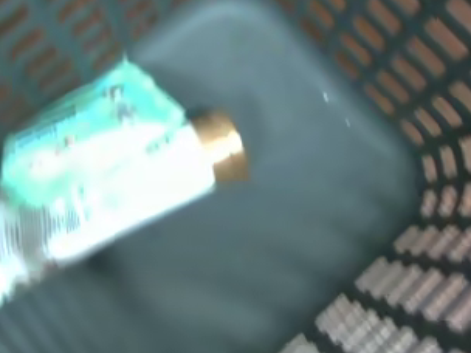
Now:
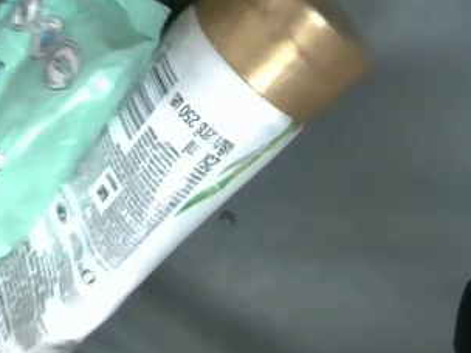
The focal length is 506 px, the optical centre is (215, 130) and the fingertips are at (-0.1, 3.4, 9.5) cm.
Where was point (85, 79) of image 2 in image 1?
[139, 127]
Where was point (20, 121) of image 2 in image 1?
[96, 134]
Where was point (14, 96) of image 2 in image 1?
[98, 123]
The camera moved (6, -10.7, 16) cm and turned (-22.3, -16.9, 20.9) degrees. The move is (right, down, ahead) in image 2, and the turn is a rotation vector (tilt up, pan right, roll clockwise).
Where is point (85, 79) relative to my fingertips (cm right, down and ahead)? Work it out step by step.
Match in image 1: (139, 127)
Lens distortion: small
With the camera's turn undone = (139, 127) rotated by (22.3, 16.9, -20.9) degrees = (254, -76)
Shift in x = 254 - 85 = 169 px
Pixels from centre = 254 - 215 = 39 px
Depth = (focal length × move right - pixels from centre × move ahead) / shift = (506 × 6 - 39 × 16) / 169 = (3036 - 624) / 169 = 2412 / 169 = 14.3 cm
Right of the camera = (x - centre x) × depth / focal length = (85 - 215) × 14.3 / 506 = -3.7 cm
Down from the camera = (y - centre y) × depth / focal length = (79 - 130) × 14.3 / 506 = -1.4 cm
Offset = (right, down, depth) - fingertips = (-3.7, -1.4, 14.3) - (-0.1, 3.4, 9.5) = (-3.6, -4.8, 4.8) cm
Is that point where the fingertips would close? no
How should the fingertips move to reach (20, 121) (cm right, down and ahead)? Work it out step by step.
Match in image 1: (96, 134)
Lens distortion: small
With the camera's turn undone = (96, 134) rotated by (22.3, 16.9, -20.9) degrees = (216, -49)
Shift in x = 216 - 20 = 196 px
Pixels from centre = 216 - 215 = 1 px
Depth = (focal length × move right - pixels from centre × move ahead) / shift = (506 × 6 - 1 × 16) / 196 = (3036 - 16) / 196 = 3020 / 196 = 15.4 cm
Right of the camera = (x - centre x) × depth / focal length = (20 - 215) × 15.4 / 506 = -5.9 cm
Down from the camera = (y - centre y) × depth / focal length = (121 - 130) × 15.4 / 506 = -0.3 cm
Offset = (right, down, depth) - fingertips = (-5.9, -0.3, 15.4) - (-0.1, 3.4, 9.5) = (-5.8, -3.7, 5.9) cm
Is that point where the fingertips would close? no
